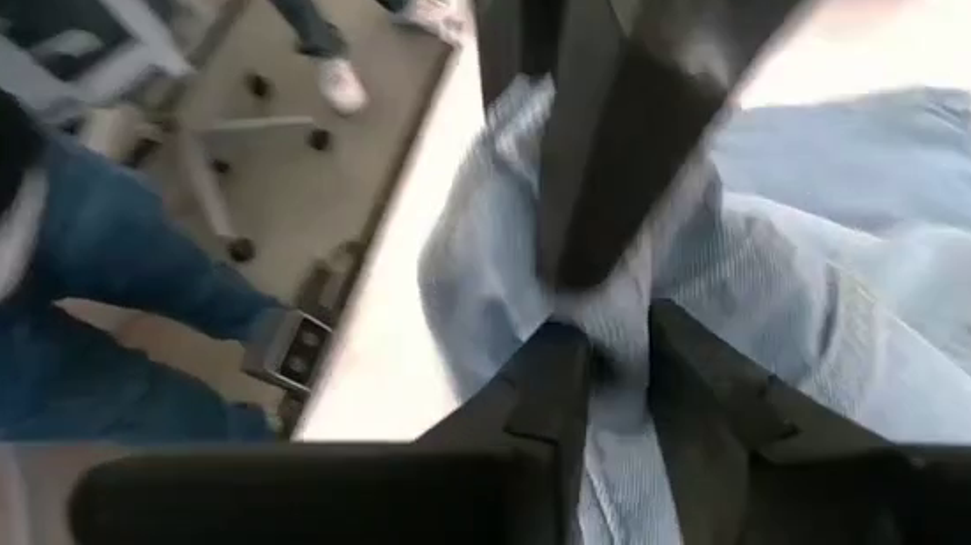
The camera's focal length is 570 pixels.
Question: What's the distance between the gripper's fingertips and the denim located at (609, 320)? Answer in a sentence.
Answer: Right now, the denim located at (609, 320) is 0.015 metres from the gripper tips.

